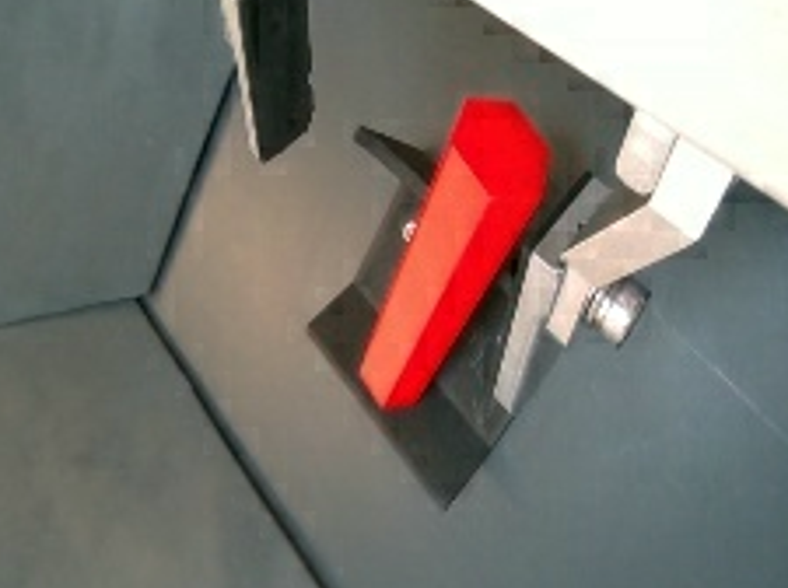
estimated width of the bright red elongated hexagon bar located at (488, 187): 4 centimetres
